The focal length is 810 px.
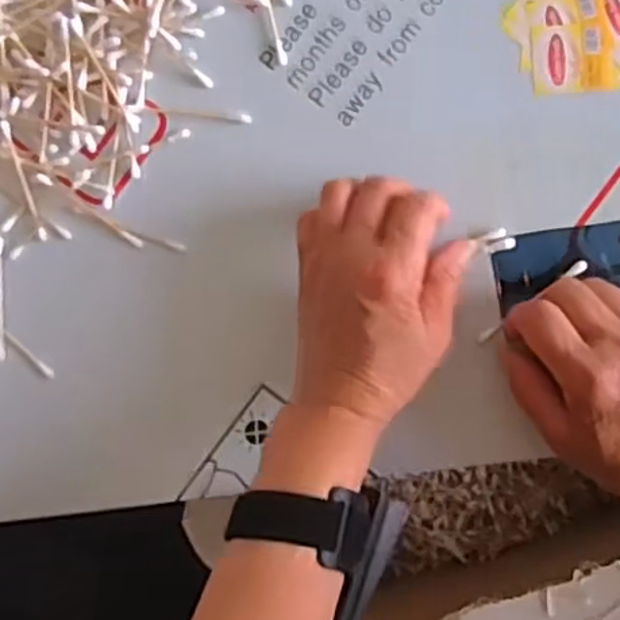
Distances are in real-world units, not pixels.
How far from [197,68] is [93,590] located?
30.5 centimetres

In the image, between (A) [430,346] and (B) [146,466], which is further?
(B) [146,466]

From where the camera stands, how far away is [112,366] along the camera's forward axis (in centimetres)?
50.0

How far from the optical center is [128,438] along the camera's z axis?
0.499m

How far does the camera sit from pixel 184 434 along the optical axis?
1.619ft

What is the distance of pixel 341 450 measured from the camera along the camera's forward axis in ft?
1.302

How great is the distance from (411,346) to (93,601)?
24.2cm

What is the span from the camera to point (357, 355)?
0.401 meters

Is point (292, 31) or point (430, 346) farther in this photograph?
point (292, 31)

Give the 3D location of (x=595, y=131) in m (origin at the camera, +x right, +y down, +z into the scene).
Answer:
(0.161, -0.101, 0.434)

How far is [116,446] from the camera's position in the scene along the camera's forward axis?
0.500 meters

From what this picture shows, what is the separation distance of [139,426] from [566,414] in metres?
0.244

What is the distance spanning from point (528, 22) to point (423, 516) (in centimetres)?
56.9

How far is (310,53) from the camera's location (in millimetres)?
463

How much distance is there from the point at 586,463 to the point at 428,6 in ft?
0.871

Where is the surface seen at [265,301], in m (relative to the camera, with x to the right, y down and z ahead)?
(-0.024, -0.007, 0.484)

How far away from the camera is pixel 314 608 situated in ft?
1.229

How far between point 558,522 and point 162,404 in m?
0.517

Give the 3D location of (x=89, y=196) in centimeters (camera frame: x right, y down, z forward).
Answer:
(-12.7, -6.9, 49.2)

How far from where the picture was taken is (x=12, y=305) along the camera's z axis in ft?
1.665
